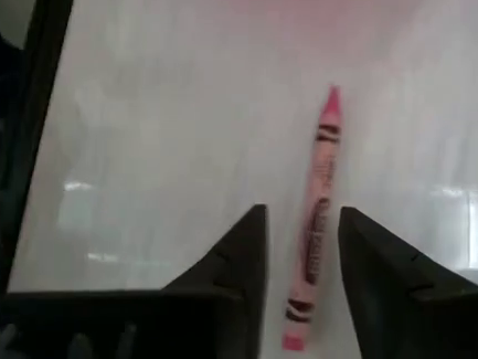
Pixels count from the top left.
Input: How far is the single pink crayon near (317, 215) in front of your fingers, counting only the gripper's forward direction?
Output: 2 centimeters.
